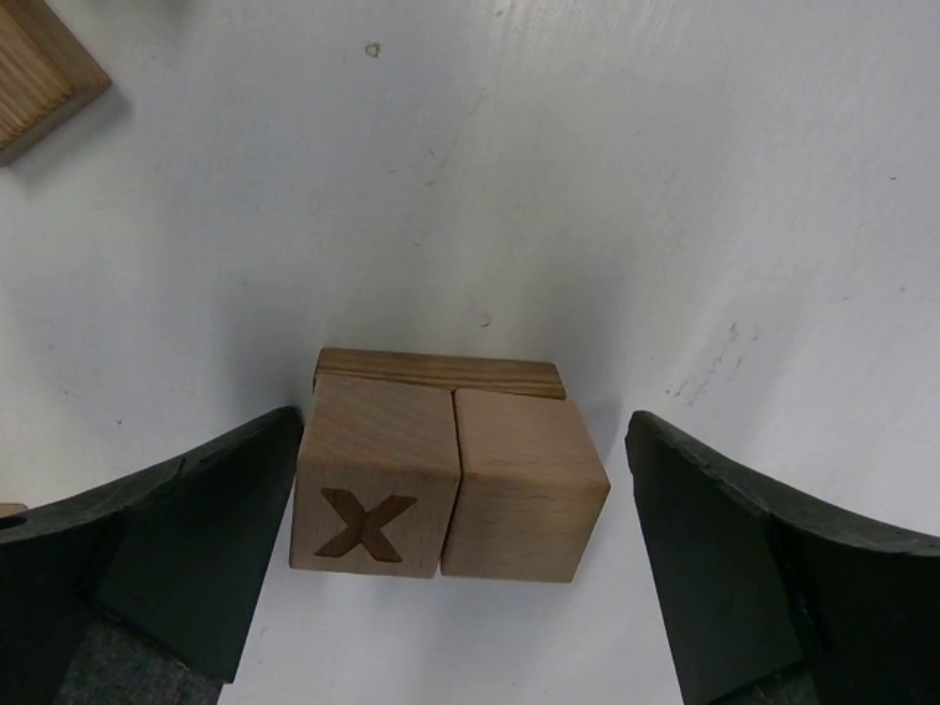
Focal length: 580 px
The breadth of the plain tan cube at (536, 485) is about 29 millimetres.
